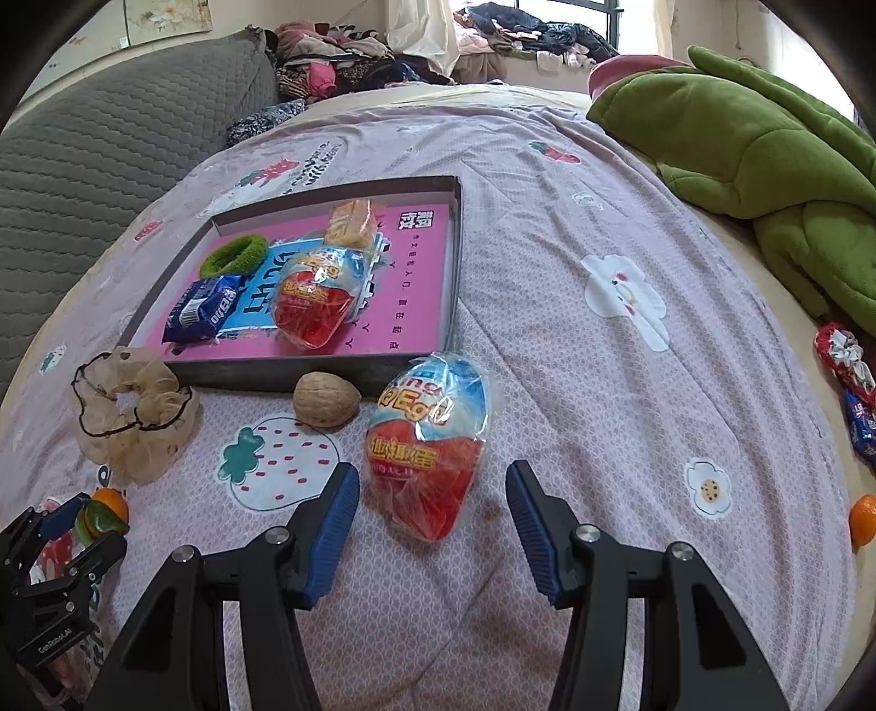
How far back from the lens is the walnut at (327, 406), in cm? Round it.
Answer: 16 centimeters.
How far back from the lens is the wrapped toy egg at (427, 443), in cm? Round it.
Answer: 12 centimeters.
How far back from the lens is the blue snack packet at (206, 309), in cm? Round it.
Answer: 21 centimeters.
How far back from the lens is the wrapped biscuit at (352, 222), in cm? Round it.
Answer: 24 centimeters.
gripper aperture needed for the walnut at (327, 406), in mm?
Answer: 35 millimeters.
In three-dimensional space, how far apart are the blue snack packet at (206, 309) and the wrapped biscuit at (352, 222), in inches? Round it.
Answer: 5 inches.
